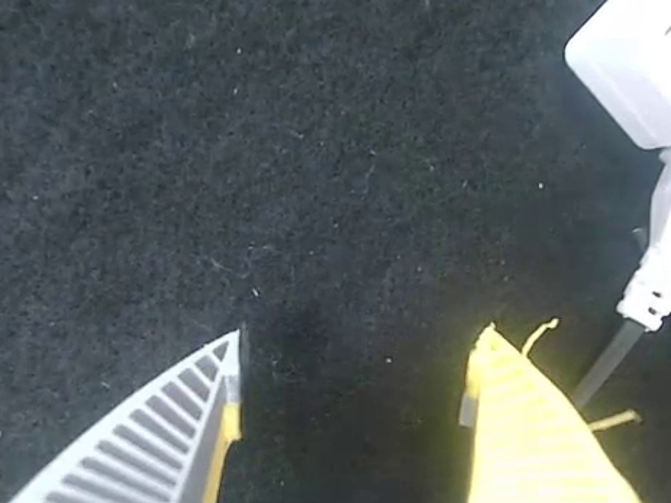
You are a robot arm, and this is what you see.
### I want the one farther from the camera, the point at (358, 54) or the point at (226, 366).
My answer is the point at (358, 54).

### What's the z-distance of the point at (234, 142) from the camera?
Maybe 13.4 cm.

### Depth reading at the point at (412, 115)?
Somewhere near 13.9 cm.

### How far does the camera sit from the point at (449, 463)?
That's 14.3 cm.

